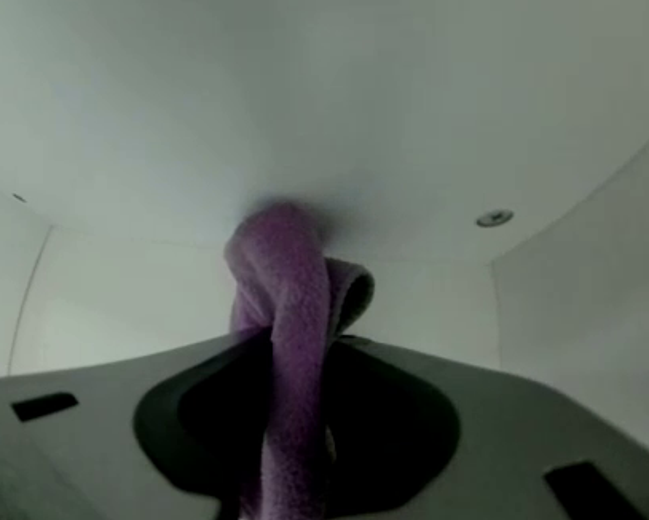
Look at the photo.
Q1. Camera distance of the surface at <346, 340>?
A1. 103 mm from the camera.

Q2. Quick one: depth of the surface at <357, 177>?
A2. 77 mm from the camera.

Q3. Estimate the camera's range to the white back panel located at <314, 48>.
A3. Its depth is about 35 mm.

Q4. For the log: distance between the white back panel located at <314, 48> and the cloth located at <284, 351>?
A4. Estimated: 94 mm.

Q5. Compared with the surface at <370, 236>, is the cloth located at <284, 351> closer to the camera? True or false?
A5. true

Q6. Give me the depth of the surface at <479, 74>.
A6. I'd estimate 38 mm.

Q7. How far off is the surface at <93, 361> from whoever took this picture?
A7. 125 mm.

